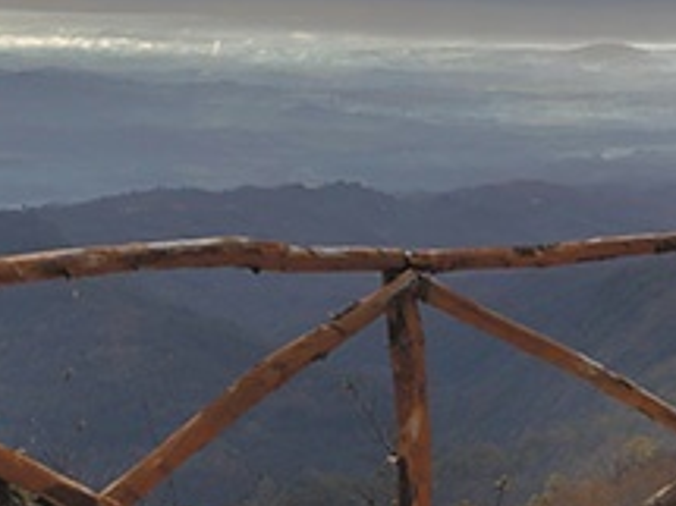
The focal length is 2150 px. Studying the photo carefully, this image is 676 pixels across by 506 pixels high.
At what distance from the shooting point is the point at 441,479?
6727 cm

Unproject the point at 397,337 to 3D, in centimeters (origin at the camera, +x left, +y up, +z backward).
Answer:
(-24, -34, -868)

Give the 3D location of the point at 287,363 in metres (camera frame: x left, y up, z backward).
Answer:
(0.20, -0.43, -8.46)

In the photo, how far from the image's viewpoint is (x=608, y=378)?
31.8 feet

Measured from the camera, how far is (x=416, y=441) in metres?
8.85

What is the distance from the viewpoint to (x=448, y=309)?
8467 millimetres

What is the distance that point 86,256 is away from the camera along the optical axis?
7967mm

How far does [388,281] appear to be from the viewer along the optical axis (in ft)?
28.7

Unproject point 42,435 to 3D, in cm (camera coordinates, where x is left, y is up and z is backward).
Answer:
(155, -96, -1120)

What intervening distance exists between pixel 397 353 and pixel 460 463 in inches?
2553

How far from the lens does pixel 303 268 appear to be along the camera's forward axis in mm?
8428

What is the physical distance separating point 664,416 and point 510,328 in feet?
4.21

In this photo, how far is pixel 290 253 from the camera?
27.5 ft

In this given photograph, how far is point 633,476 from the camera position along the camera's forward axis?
161 ft
